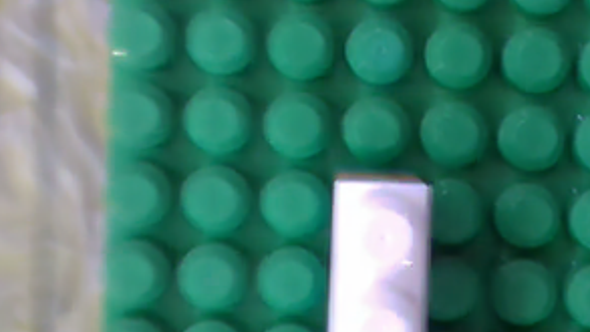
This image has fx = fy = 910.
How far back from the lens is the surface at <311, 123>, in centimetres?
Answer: Its depth is about 36.1 cm.
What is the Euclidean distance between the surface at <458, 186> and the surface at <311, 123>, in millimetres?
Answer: Looks like 65 mm.
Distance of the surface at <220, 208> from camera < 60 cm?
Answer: yes
